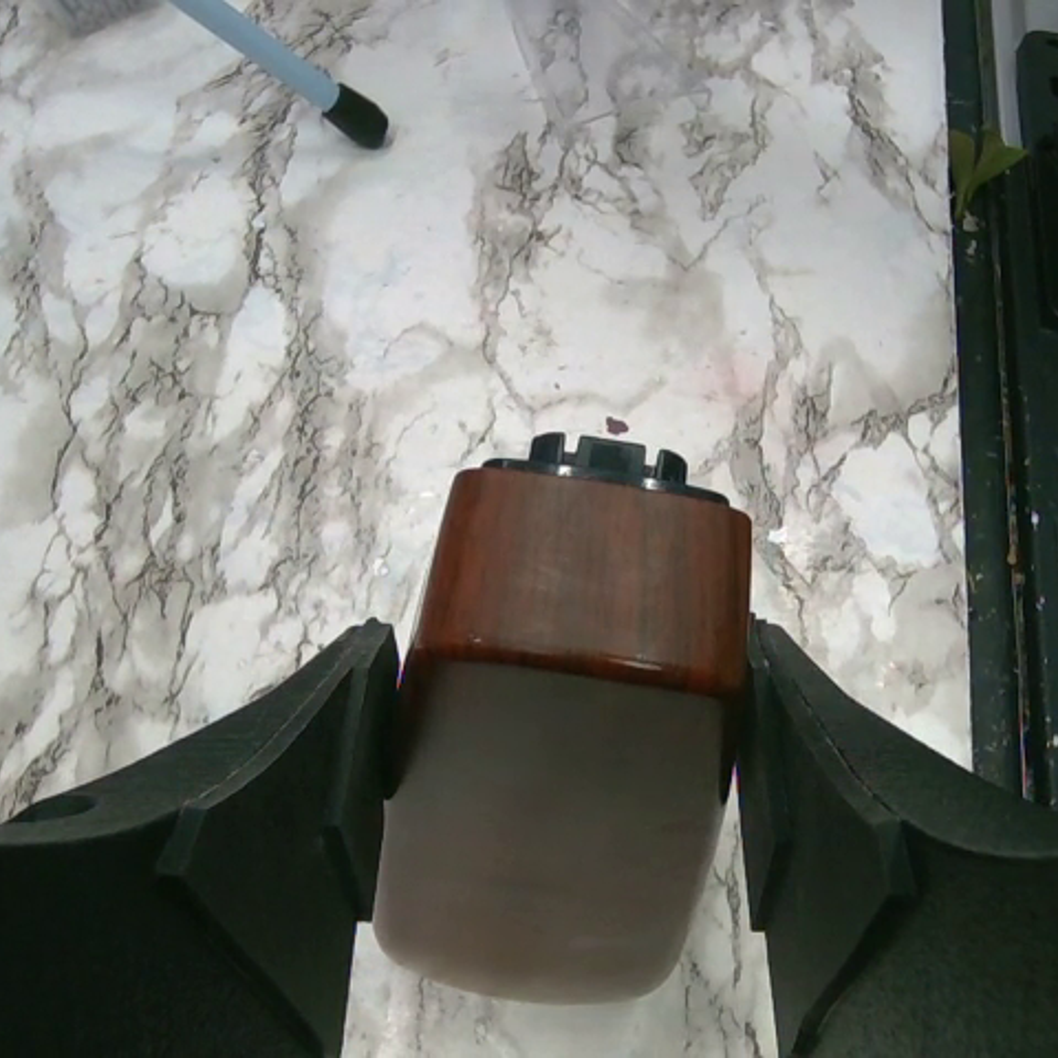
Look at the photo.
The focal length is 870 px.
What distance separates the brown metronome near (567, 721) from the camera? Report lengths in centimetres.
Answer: 10.3
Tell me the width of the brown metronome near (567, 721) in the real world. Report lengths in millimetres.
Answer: 42
